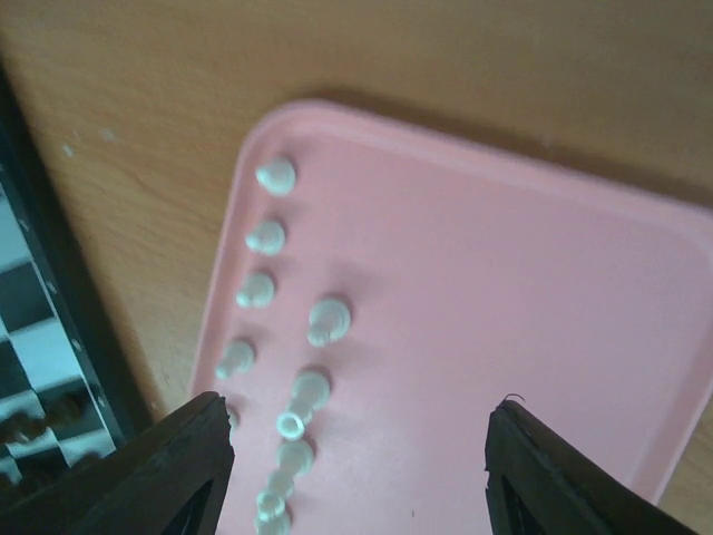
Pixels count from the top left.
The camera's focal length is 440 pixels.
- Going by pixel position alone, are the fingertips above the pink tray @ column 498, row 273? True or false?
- False.
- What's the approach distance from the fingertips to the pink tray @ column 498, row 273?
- Around 10.5 centimeters.
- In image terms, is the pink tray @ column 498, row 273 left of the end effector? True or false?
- False.
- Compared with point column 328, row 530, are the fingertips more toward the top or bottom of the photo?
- Top.
